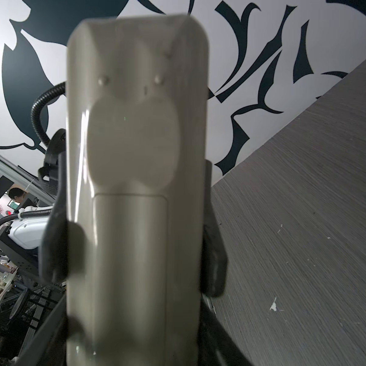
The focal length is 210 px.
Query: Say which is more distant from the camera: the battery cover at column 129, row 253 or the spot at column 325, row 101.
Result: I think the spot at column 325, row 101.
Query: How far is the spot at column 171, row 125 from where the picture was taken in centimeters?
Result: Close to 6 centimeters.
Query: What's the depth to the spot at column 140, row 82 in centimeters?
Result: Somewhere near 6 centimeters.
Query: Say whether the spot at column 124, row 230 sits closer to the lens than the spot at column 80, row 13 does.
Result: yep
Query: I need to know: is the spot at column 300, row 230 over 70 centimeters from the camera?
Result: nope
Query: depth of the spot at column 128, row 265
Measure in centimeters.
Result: 6 centimeters, roughly.
